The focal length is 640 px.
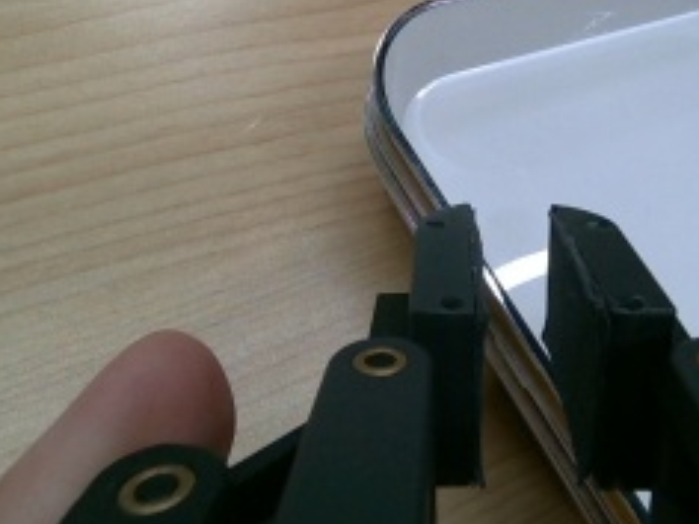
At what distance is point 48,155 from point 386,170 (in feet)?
0.242

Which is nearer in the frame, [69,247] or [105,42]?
[69,247]

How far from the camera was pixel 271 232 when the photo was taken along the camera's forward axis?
0.460 ft

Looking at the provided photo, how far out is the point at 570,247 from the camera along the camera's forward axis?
85 mm

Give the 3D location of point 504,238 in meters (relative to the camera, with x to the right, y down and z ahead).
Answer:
(0.033, -0.005, 0.134)

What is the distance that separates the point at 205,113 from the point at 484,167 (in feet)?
0.214

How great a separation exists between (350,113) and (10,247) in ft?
0.251

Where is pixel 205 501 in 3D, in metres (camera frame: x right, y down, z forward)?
(-0.012, 0.020, 0.058)

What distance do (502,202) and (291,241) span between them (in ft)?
0.153

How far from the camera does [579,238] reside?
8.6 cm

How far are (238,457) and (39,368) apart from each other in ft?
0.137

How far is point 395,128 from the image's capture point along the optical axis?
103 mm

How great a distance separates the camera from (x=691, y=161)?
159mm

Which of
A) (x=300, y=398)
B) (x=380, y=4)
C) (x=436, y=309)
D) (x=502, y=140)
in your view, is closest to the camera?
(x=436, y=309)

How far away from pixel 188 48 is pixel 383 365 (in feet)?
0.392

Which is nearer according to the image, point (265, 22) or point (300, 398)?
point (300, 398)

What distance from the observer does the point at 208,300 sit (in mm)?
131

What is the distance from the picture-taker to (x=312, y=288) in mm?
135

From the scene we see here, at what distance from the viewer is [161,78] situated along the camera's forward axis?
0.155m

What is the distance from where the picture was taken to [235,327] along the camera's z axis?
13.0 cm

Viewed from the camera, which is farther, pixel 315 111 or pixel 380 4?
pixel 380 4

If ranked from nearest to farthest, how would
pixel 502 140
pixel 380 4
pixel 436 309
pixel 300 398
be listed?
1. pixel 436 309
2. pixel 300 398
3. pixel 502 140
4. pixel 380 4

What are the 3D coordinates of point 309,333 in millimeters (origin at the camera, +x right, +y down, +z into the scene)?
(-7, 14, 130)
